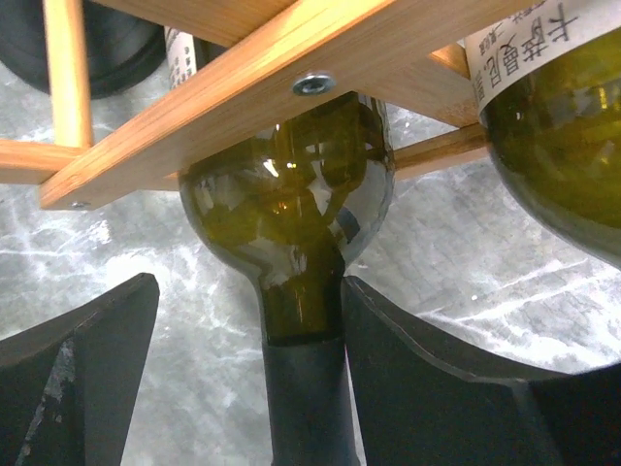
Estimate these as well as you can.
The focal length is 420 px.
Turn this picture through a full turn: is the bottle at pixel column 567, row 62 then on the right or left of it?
right
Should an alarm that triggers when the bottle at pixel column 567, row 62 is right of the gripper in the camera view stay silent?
no
